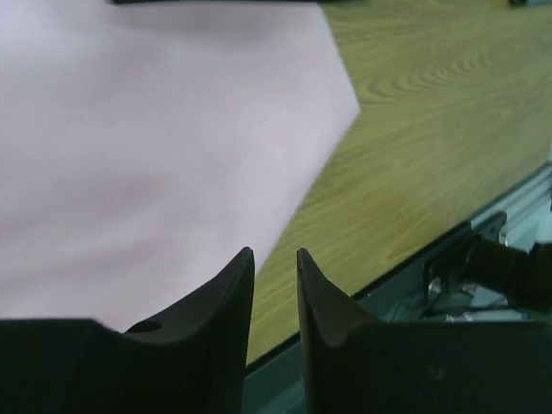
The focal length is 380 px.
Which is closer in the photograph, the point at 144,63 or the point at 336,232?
the point at 144,63

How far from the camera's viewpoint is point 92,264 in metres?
0.172

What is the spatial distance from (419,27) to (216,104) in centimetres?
22.6

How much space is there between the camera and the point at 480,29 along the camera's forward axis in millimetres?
381

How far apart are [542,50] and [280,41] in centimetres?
46.4

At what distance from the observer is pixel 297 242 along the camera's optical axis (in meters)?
0.296

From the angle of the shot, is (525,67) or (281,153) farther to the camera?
(525,67)

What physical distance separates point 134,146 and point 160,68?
0.038 m

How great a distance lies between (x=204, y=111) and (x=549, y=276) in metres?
0.403

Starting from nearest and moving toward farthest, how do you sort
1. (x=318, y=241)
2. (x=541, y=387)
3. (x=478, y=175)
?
1. (x=541, y=387)
2. (x=318, y=241)
3. (x=478, y=175)

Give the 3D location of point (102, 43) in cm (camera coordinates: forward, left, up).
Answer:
(15.1, 6.9, 6.6)

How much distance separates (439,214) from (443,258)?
2.18 inches

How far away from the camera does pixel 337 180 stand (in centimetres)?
30.6

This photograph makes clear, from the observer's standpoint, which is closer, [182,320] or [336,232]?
[182,320]

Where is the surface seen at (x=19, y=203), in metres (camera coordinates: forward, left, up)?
(0.150, 0.102, 0.001)

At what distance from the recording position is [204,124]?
19.4 cm

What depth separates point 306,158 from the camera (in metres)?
0.239

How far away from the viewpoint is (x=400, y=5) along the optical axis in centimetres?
30.0

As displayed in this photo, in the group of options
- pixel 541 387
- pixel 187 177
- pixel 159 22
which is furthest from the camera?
pixel 187 177

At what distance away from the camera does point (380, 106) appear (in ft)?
1.035

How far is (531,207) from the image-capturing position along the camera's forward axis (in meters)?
0.607

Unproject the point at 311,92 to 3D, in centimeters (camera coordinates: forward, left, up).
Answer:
(23.4, -2.3, 7.2)
